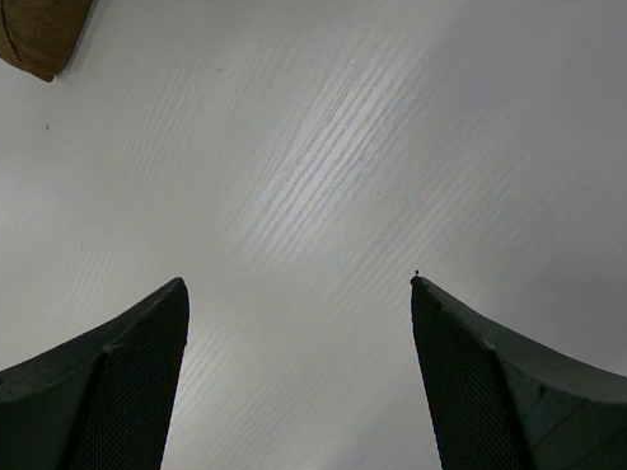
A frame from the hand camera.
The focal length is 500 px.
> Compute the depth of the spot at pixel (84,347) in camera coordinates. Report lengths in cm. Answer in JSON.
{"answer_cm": 9.6}
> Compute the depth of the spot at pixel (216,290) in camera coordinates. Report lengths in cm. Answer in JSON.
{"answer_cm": 28.2}
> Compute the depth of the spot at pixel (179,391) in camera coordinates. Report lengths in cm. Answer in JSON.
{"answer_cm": 30.7}
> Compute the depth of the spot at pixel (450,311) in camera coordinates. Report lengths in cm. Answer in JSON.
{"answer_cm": 12.0}
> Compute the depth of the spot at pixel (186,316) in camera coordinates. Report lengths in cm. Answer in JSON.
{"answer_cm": 15.2}
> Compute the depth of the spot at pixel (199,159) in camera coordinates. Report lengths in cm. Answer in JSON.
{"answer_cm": 27.5}
